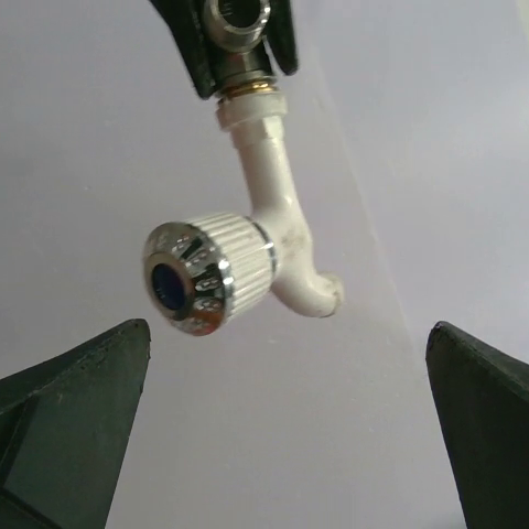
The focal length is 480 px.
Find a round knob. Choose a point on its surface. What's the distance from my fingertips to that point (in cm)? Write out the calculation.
Where the fingertips would meet: pixel (283, 328), depth: about 14.9 cm
Round knob: pixel (209, 256), depth: about 14.9 cm
Forward = object depth - fingertip depth = 14.9 - 14.9 = 0.0 cm
Right of the fingertips: about -2.3 cm
Down from the fingertips: about -2.2 cm
Straight-line distance = sqrt(forward^2 + right^2 + down^2) = sqrt(0.0^2 + (-2.3)^2 + (-2.2)^2) = 3.2 cm
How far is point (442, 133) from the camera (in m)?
0.718
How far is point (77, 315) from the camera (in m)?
0.618
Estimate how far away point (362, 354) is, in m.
0.704
